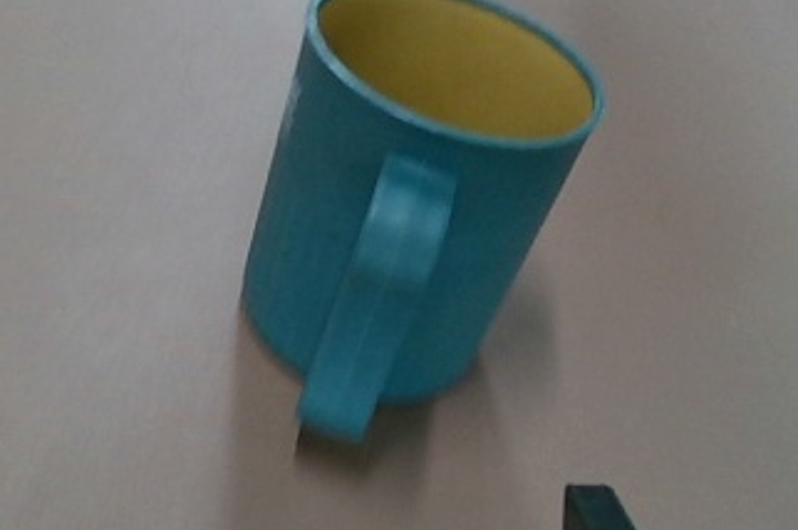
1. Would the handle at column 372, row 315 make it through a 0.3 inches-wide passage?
Nope.
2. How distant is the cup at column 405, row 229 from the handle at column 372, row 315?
Approximately 1.0 inches.
